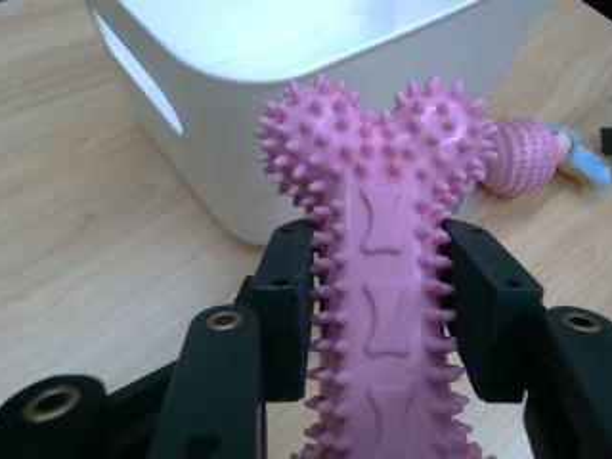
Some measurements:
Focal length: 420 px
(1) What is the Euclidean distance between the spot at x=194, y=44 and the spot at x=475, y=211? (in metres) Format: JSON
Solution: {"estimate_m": 0.243}
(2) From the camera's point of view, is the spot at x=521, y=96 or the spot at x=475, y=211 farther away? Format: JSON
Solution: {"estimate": "spot at x=521, y=96"}
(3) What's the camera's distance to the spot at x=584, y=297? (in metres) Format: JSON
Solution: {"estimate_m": 0.274}
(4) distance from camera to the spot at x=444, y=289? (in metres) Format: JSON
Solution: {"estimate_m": 0.085}
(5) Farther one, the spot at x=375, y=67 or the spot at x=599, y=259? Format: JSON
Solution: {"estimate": "spot at x=599, y=259"}
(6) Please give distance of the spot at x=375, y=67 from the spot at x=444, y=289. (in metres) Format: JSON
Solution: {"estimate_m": 0.114}
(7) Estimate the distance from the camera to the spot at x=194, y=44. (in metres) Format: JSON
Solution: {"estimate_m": 0.311}
